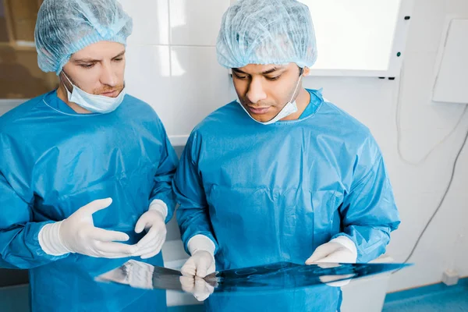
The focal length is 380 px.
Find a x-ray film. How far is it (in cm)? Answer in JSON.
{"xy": [246, 276], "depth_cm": 71.4}
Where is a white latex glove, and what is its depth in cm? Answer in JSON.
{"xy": [84, 235], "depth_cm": 73.7}
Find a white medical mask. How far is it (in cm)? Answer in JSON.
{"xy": [282, 112], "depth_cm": 80.2}
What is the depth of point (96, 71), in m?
0.791
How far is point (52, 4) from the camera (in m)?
0.759
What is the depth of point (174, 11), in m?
0.999
